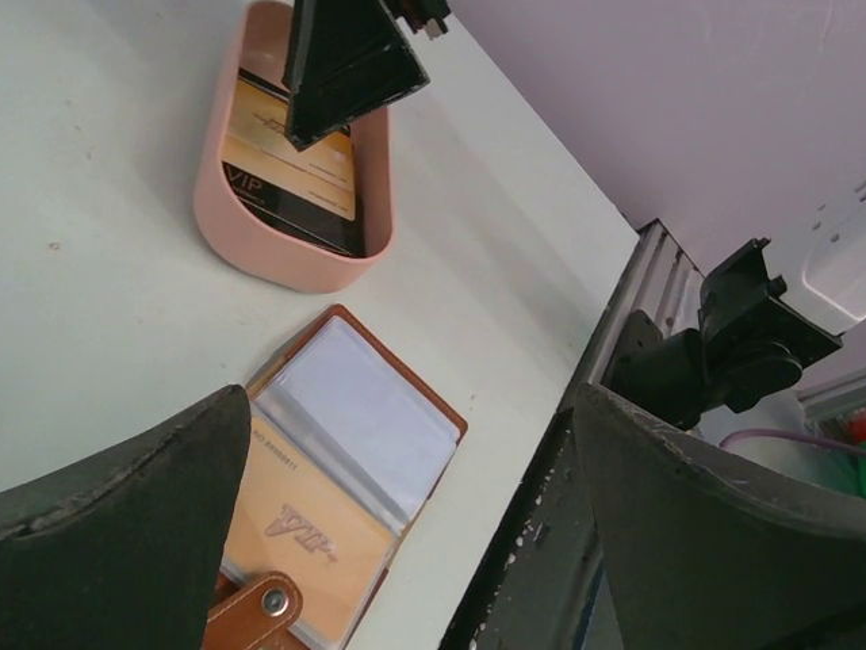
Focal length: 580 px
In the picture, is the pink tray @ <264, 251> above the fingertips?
Yes.

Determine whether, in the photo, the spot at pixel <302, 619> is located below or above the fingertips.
In the photo, the spot at pixel <302, 619> is below the fingertips.

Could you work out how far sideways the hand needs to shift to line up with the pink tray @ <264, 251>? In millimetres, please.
About 71 mm to the left, I think.

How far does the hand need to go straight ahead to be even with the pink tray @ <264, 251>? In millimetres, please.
About 125 mm, forward only.

